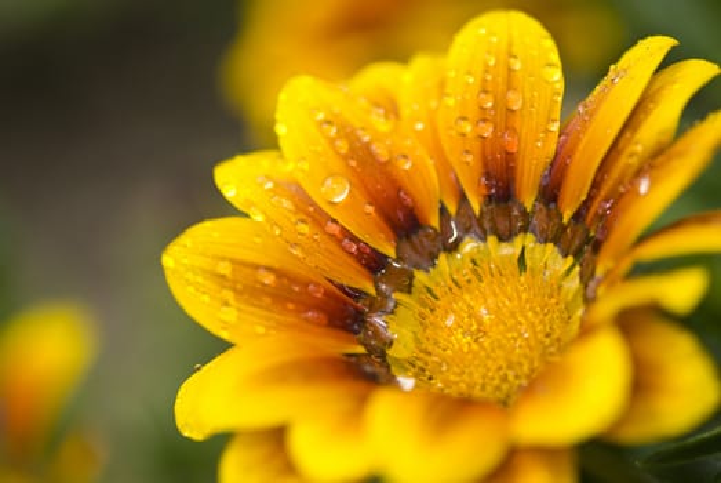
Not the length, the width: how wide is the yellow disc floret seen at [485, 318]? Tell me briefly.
Just about 2.1 cm.
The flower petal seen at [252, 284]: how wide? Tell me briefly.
Around 1.1 cm, I'd say.
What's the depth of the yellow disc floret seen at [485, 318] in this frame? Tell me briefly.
Close to 19.2 cm.
